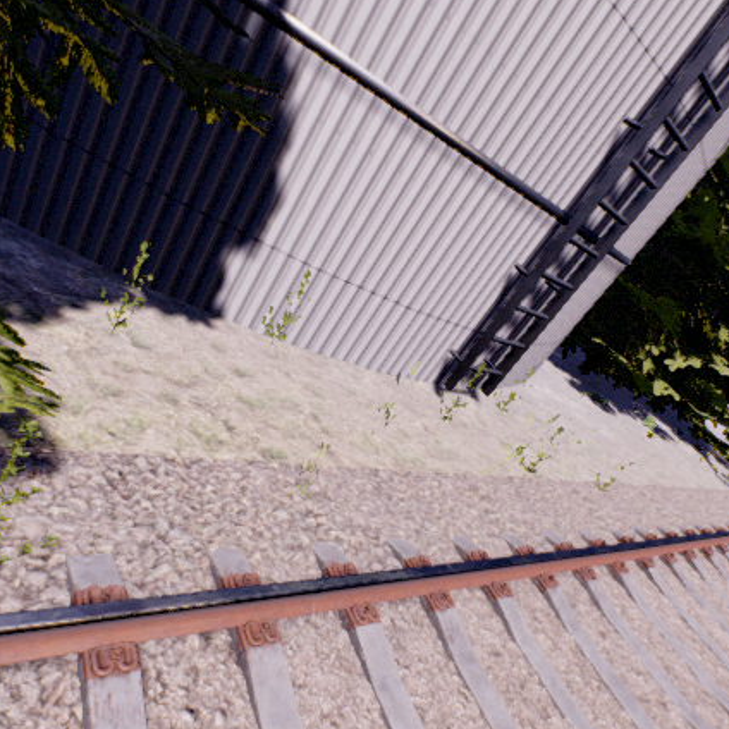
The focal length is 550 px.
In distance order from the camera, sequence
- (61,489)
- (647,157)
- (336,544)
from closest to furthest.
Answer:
1. (61,489)
2. (336,544)
3. (647,157)

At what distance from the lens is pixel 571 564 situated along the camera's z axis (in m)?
5.38

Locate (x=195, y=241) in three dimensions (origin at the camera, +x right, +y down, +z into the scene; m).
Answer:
(-1.70, -1.22, 5.61)

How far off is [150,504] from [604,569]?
4886 mm

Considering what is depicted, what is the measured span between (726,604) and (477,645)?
200 inches

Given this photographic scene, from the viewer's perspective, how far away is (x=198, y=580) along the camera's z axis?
3106mm

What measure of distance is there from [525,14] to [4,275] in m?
5.12

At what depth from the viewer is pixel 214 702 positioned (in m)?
2.62

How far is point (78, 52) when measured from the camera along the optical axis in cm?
342

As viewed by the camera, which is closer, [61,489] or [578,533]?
[61,489]

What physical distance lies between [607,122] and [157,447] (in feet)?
19.1

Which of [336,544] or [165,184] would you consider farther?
[165,184]

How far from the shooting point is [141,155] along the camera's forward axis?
5162 millimetres

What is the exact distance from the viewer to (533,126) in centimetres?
585

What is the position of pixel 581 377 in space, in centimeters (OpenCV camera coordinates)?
(555, 35, 1399)

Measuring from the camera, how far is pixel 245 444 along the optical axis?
4566 millimetres

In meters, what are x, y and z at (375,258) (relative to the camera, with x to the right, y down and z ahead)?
(0.12, -1.17, 6.19)

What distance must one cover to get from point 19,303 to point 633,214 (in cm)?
684

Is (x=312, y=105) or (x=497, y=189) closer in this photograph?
(x=312, y=105)

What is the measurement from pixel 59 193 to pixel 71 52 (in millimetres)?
2205

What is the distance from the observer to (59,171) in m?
5.18

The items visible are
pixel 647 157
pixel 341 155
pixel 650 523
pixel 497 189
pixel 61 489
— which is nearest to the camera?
pixel 61 489

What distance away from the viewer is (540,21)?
17.2 feet
